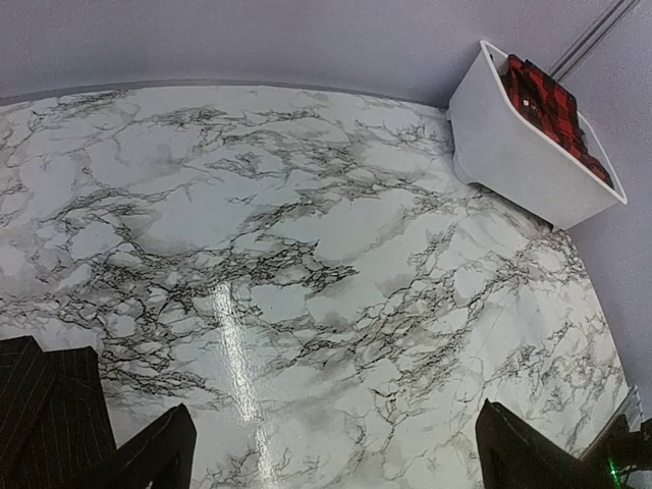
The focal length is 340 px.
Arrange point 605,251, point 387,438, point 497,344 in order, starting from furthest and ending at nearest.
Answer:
1. point 605,251
2. point 497,344
3. point 387,438

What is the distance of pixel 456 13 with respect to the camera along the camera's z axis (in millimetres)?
463

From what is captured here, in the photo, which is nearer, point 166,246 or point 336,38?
point 166,246

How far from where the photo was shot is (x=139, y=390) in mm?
254

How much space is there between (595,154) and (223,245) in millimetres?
728

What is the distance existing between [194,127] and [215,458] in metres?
0.38

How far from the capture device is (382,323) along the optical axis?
37.2 cm

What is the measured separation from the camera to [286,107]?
478 mm

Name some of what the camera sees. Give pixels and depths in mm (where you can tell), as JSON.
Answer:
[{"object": "bin", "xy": [509, 153], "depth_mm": 456}, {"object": "dark shirt", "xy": [46, 418]}]

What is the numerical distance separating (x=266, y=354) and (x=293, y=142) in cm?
28.2

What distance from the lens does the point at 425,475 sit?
30.5 cm

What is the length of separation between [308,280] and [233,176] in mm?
153

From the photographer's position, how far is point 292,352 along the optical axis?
1.060 feet

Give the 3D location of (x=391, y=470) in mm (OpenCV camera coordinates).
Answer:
(60, 222, 298)

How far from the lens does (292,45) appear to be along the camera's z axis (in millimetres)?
462

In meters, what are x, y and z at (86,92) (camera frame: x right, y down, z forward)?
(-0.350, -0.226, 0.366)

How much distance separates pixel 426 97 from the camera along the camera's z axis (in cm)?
63.1

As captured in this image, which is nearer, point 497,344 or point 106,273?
point 106,273
